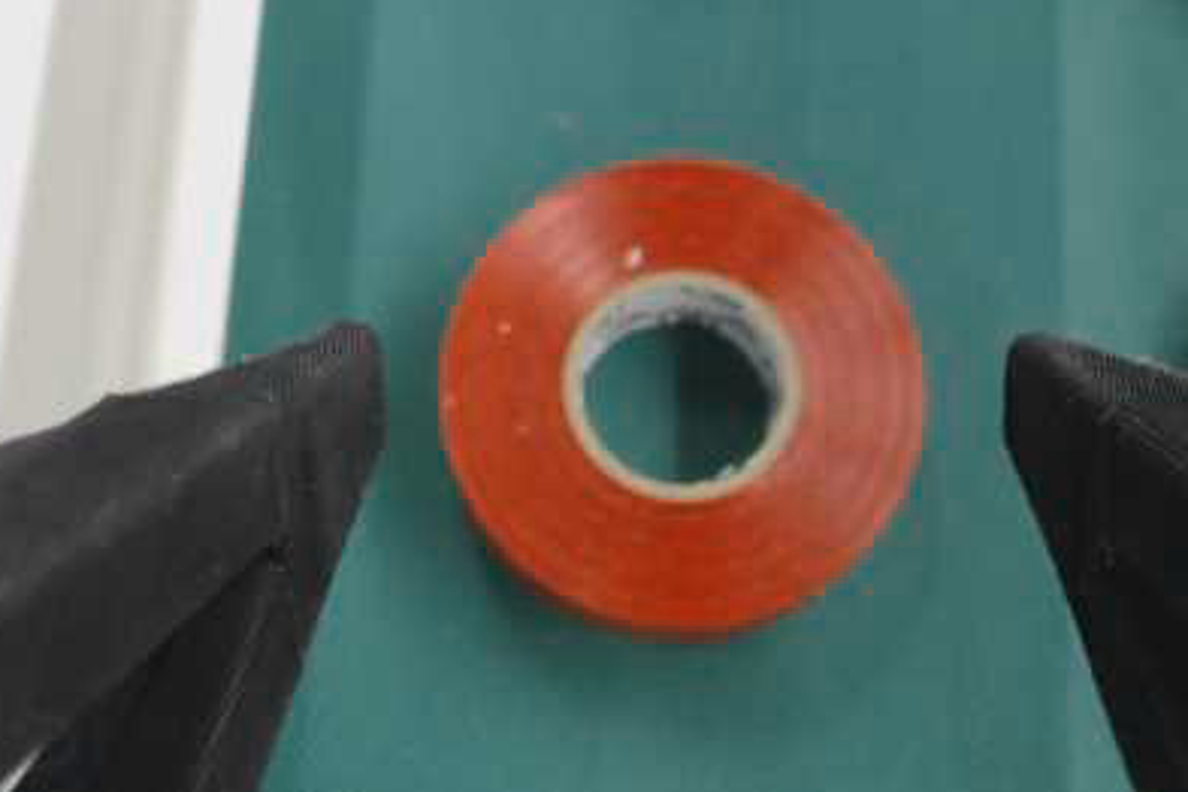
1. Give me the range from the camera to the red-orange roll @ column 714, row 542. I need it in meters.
About 0.287 meters.
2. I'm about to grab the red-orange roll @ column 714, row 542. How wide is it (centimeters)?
I'd put it at 7.5 centimeters.
